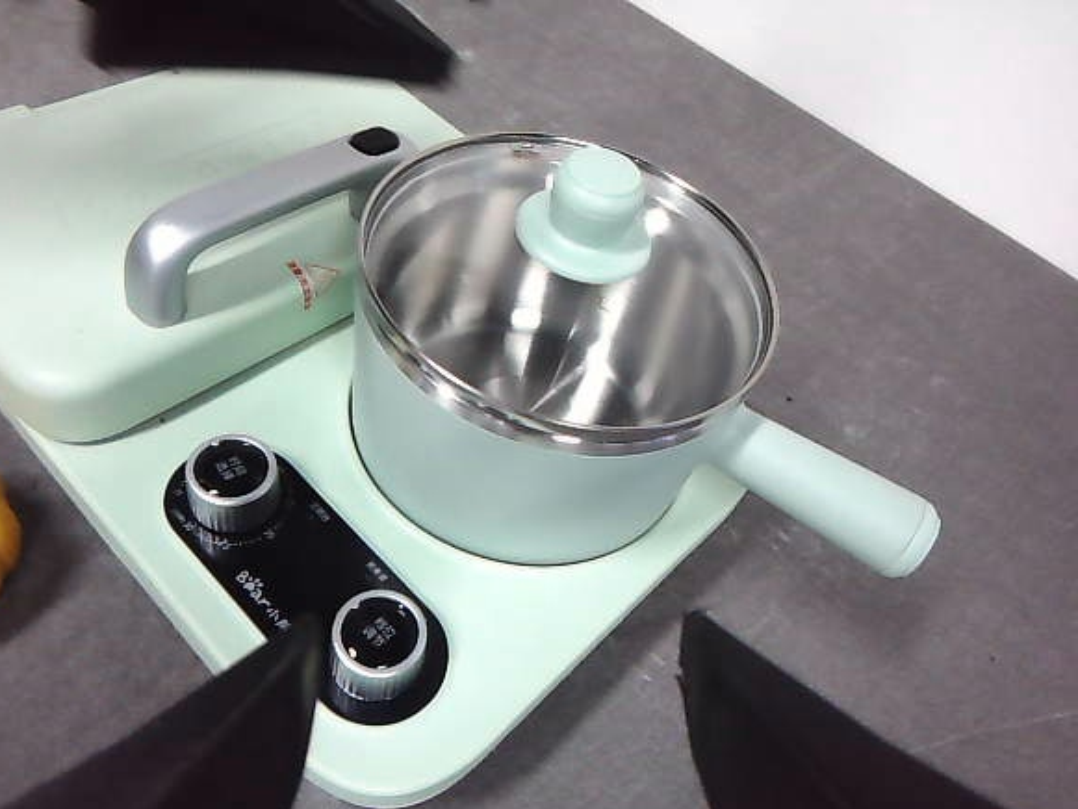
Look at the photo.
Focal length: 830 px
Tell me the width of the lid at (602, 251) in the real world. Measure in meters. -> ~0.103 m
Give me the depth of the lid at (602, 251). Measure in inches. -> ~11.2 in
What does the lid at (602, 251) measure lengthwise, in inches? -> ~6.0 in
